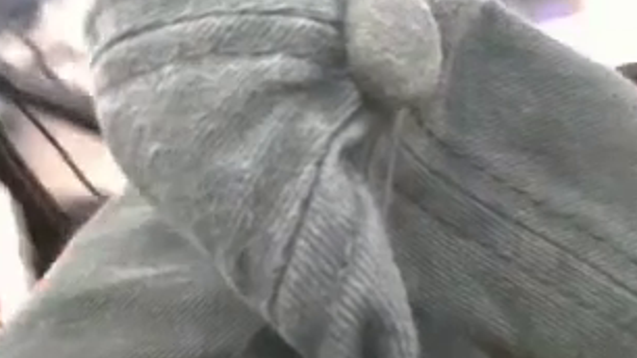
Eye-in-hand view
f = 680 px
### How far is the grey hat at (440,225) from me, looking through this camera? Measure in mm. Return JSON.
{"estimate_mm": 103}

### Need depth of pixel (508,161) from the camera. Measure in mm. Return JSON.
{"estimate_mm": 108}

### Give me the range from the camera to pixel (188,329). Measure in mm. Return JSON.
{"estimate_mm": 94}

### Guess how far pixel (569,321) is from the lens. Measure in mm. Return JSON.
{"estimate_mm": 104}

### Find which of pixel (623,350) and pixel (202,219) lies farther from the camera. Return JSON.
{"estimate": "pixel (623,350)"}

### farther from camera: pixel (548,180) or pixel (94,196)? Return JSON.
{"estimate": "pixel (94,196)"}

